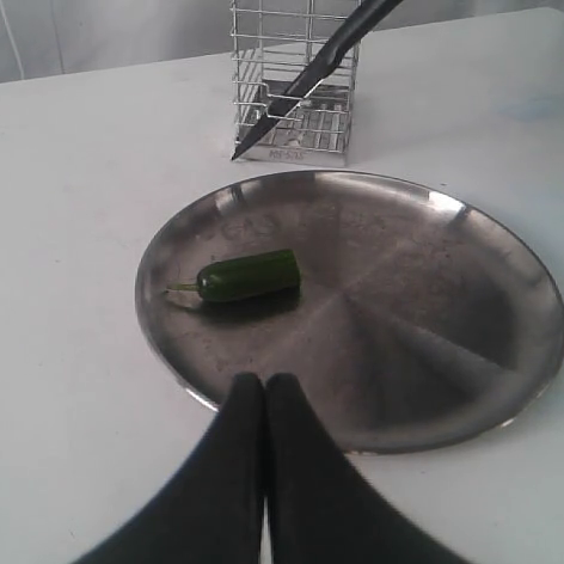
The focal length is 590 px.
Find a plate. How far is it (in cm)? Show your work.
Position in the image: (414, 311)
Edges: (151, 243), (556, 373)
Apparent span = √((556 − 151)² + (373 − 243)²) = 425 px
Real span ≈ 25.1 cm
Depth = focal length × real span ÷ apparent span = 590 × 25.1 ÷ 425 = 34.8 cm
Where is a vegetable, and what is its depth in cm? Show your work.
Position in the image: (249, 275)
Edges: (228, 259), (237, 301)
Apparent span = √((237 − 228)² + (301 − 259)²) = 43 px
Real span ≈ 2.7 cm
Depth = focal length × real span ÷ apparent span = 590 × 2.7 ÷ 43 = 37.0 cm
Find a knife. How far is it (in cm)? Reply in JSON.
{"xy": [312, 74], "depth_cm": 47.2}
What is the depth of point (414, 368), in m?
0.323
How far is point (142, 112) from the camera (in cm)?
61.8
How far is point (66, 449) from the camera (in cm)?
28.4
